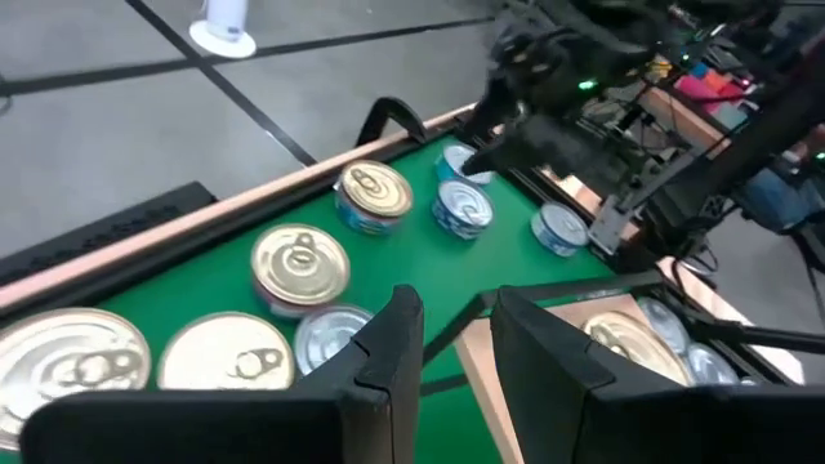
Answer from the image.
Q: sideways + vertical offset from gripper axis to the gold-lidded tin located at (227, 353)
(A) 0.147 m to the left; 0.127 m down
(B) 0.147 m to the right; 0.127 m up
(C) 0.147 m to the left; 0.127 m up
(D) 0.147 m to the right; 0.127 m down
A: A
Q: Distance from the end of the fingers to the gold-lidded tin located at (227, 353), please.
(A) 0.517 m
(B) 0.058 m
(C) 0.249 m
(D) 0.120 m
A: C
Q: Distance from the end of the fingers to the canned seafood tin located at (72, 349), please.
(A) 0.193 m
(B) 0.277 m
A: B
